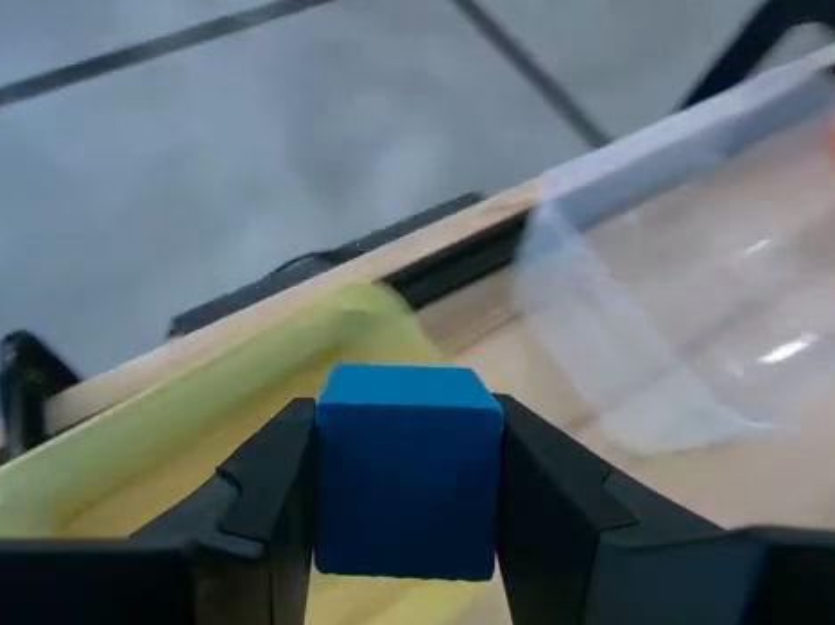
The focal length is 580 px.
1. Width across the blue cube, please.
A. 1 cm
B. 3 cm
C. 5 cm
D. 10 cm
B
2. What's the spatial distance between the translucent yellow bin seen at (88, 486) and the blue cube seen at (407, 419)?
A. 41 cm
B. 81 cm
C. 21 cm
C
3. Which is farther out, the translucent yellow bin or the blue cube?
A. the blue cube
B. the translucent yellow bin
B
